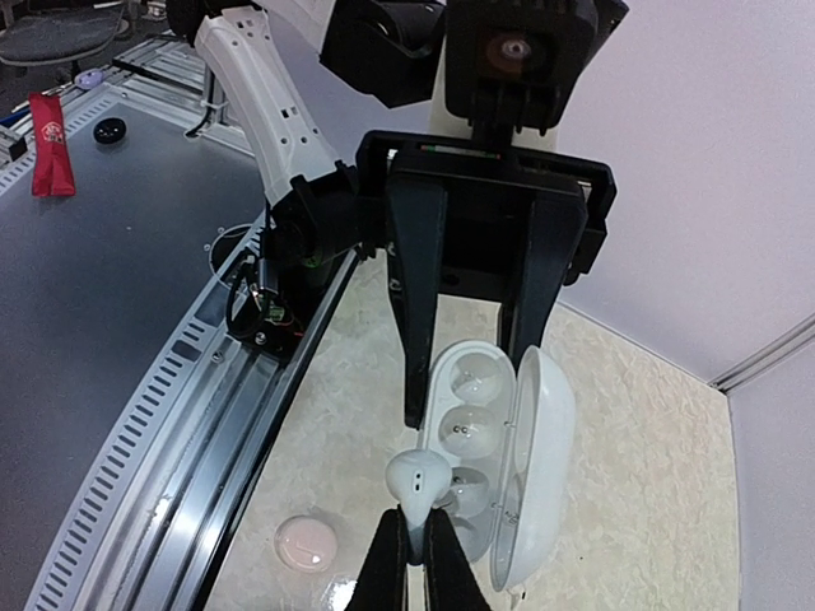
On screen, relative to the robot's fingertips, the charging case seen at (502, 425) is higher.
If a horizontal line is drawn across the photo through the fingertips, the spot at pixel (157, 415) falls above it.
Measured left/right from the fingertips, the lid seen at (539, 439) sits 1 inch to the right.
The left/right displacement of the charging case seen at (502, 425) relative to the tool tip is 1 inch to the right.
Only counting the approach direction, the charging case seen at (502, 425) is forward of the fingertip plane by 1 inch.
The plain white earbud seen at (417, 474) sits 4 inches from the camera.
